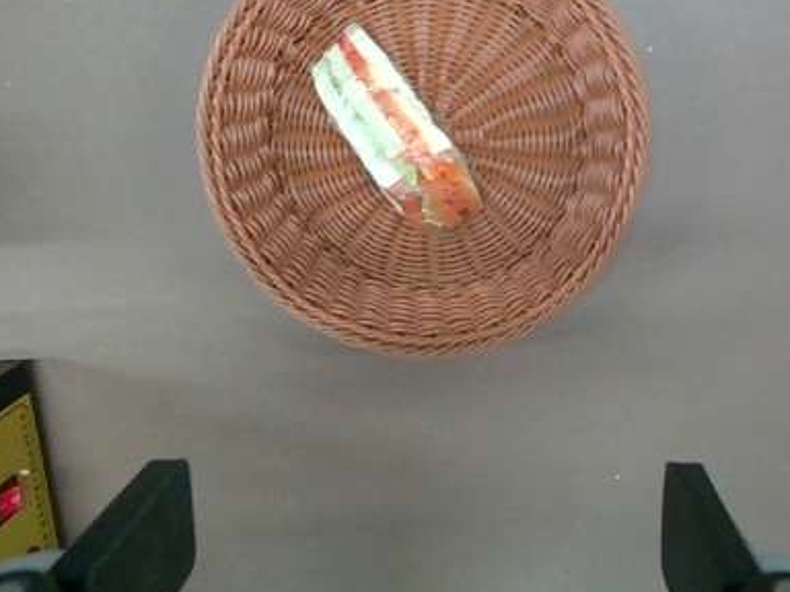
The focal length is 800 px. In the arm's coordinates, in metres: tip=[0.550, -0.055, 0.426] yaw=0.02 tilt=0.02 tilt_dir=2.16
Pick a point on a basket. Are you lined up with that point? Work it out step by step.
Basket: pixel (513, 48)
Going straight down, the gripper lands at: (478, 201)
Gap right in the image ≈ 0.026 m
Gap up in the image ≈ 0.107 m
Image right, in the arm's axes = (cos(yaw), sin(yaw)) = (cos(0.02), sin(0.02)) = (1.000, 0.020)
Image up, in the arm's axes = (-sin(yaw), cos(yaw)) = (-0.020, 1.000)
Move = gap right · image right + gap up · image up = 0.026 · (1.000, 0.020) + 0.107 · (-0.020, 1.000) = (0.024, 0.108) m
Target = tip + move = (0.550, -0.055) + (0.024, 0.108) = (0.574, 0.053) m
Distance to move = √(0.024² + 0.108²) = 0.111 m
Lined up (within 0.02 m)? 0.111 ≥ 0.02, so no
